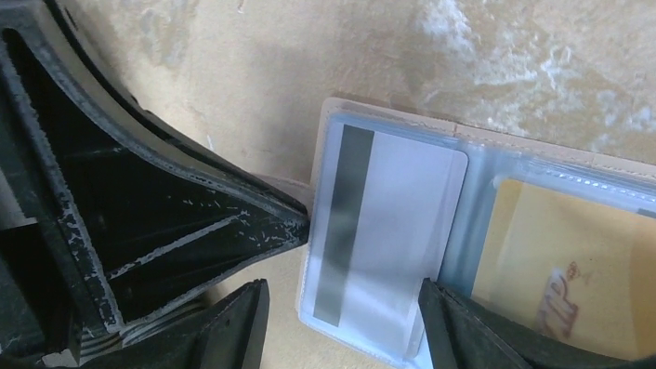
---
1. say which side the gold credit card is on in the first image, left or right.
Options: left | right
right
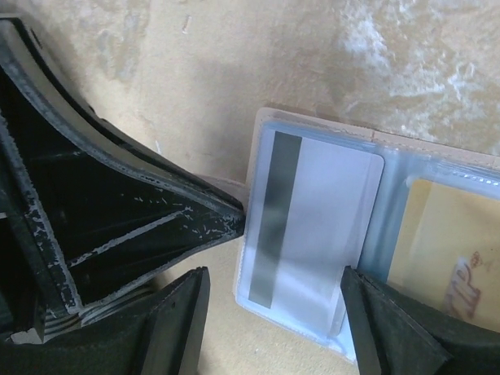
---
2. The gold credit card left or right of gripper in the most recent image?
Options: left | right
right
